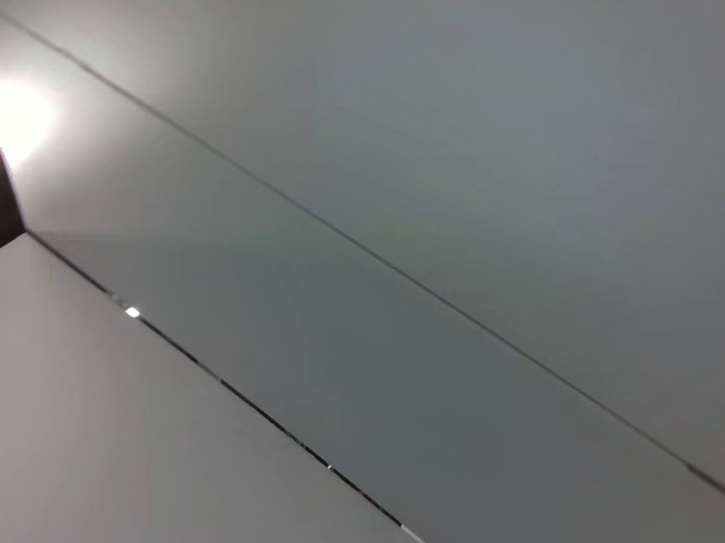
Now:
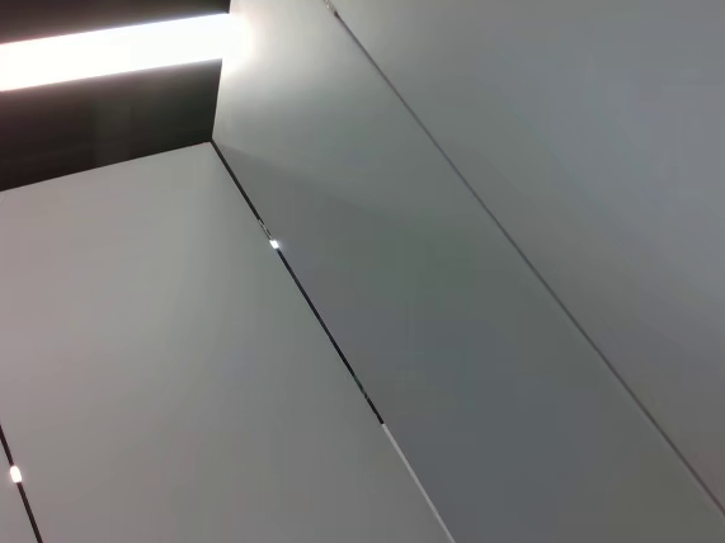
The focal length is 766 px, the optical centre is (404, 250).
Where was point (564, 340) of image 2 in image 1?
[430, 307]
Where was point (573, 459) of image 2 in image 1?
[481, 412]
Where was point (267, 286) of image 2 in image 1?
[139, 356]
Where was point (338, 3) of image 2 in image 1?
[90, 56]
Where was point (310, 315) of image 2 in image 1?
[194, 367]
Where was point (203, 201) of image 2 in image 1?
[41, 296]
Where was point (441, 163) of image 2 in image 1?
[254, 180]
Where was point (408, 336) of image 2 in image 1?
[293, 354]
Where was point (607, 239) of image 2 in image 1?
[428, 202]
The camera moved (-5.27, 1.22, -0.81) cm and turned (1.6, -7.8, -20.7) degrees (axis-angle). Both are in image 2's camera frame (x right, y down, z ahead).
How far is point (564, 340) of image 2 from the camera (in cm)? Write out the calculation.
In image 1: (430, 307)
Lens distortion: small
Corrected for the turn = (430, 307) rotated by (-1.6, 7.8, 20.7) degrees = (507, 353)
Parallax in x = 507 - 564 = -57 px
Pixels from centre = 507 - 404 = 103 px
Depth = (focal length * move right - pixels from centre * move ahead) / parallax = (766 * (-5.27) - 103 * (-0.81)) / (-57) = (-4036.82 - (-83.43)) / (-57) = -3953.39 / (-57) = 69.4 cm
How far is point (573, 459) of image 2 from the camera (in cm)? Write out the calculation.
In image 1: (481, 412)
Lens distortion: small
Corrected for the turn = (481, 412) rotated by (-1.6, 7.8, 20.7) degrees = (519, 473)
Parallax in x = 519 - 573 = -54 px
Pixels from centre = 519 - 404 = 115 px
Depth = (focal length * move right - pixels from centre * move ahead) / parallax = (766 * (-5.27) - 115 * (-0.81)) / (-54) = (-4036.82 - (-93.15)) / (-54) = -3943.67 / (-54) = 73.0 cm
